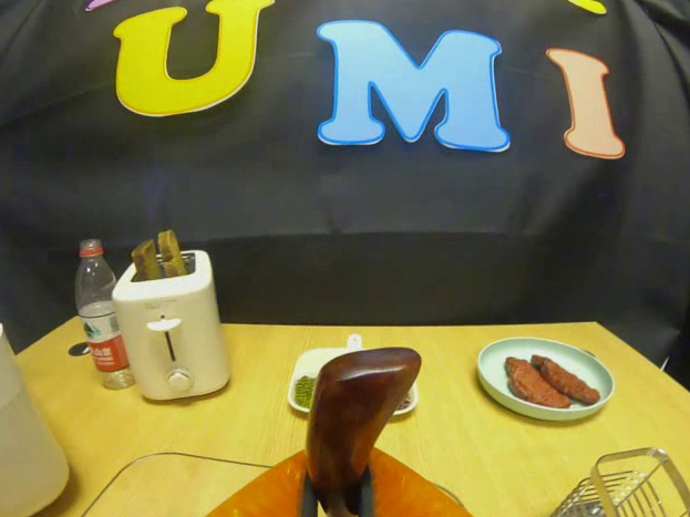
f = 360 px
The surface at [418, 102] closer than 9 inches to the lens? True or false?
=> False.
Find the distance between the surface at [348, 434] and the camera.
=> Close to 3.3 inches.
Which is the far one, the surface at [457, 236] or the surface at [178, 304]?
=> The surface at [457, 236], by depth.
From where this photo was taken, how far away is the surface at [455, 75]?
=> Looks like 22.1 inches.
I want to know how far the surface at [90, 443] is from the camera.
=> Its depth is about 10.5 inches.
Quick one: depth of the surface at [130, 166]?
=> 22.4 inches or so.
